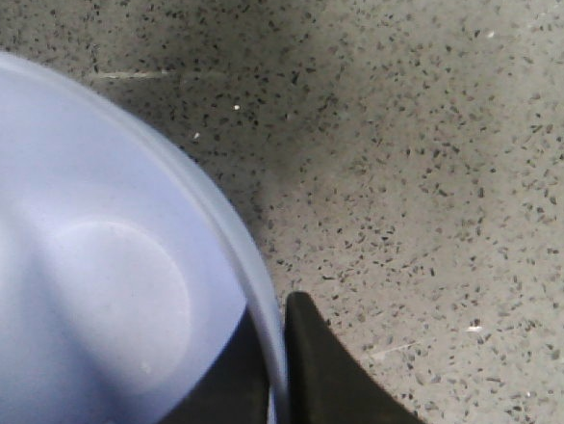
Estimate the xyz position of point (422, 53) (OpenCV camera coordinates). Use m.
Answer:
(0.051, -0.058, 0.173)

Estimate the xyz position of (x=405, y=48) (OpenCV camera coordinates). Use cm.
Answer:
(4.6, -6.0, 17.4)

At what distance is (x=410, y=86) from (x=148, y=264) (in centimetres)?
11.2

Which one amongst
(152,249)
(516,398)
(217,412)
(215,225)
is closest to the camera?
(217,412)

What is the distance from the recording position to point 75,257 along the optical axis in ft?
0.487

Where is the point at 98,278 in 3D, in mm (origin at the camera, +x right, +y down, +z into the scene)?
(-57, 21, 149)

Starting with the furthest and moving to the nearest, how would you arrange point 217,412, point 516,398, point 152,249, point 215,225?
point 516,398 > point 152,249 > point 215,225 > point 217,412

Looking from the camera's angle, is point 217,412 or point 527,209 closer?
point 217,412

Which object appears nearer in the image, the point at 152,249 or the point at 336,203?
the point at 152,249

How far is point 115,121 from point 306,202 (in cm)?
8.4

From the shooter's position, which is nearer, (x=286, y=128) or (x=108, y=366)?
(x=108, y=366)

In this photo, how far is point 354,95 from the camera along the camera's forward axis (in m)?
0.176

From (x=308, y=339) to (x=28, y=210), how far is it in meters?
0.101

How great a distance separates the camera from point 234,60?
0.598ft

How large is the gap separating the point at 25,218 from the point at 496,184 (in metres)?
0.157

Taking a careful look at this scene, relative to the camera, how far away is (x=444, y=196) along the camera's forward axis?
0.561ft

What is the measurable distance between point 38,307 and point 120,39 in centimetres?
10.7

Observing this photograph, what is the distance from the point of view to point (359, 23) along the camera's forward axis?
0.176 meters

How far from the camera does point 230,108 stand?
0.181m

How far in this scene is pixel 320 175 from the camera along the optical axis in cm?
17.7

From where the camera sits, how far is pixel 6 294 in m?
0.148

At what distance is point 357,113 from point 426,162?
0.031 meters

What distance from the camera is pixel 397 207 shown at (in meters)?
0.173
